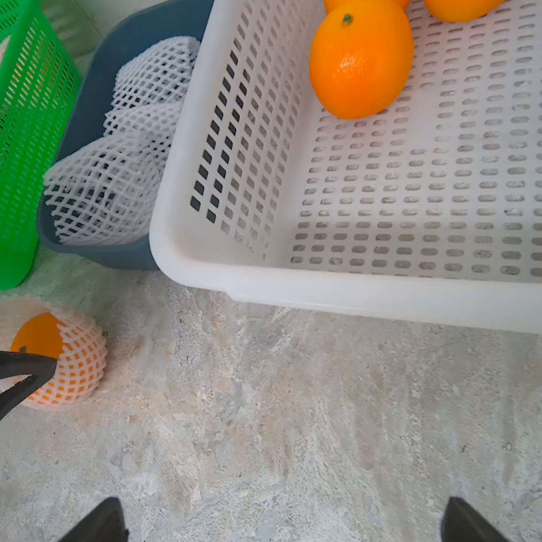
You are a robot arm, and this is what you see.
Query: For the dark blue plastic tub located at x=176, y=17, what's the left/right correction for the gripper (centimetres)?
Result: Left: 10.3 centimetres
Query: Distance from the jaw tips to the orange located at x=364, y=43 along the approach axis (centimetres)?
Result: 23.3 centimetres
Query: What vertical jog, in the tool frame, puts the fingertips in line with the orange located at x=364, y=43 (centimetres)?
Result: Up: 13.5 centimetres
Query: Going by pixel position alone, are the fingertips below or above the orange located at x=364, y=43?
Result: Below
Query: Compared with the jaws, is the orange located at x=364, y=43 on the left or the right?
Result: Right
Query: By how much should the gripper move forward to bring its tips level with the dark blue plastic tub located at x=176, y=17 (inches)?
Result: 14.5 inches
